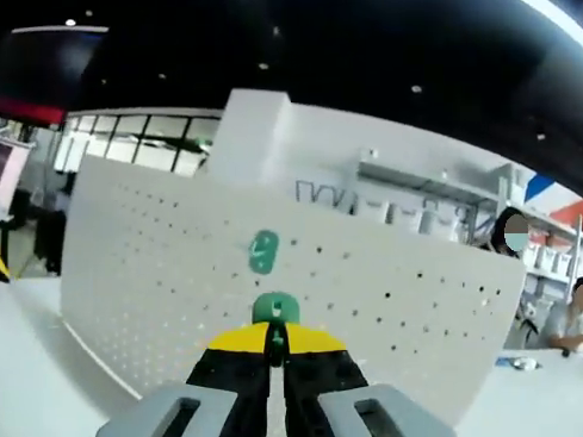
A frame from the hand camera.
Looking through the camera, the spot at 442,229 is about 6.1 ft away.
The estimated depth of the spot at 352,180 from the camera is 7.0 ft.
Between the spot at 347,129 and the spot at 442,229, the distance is 5.0 ft.
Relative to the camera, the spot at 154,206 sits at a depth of 1.0 ft.
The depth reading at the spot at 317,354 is 0.3 ft.
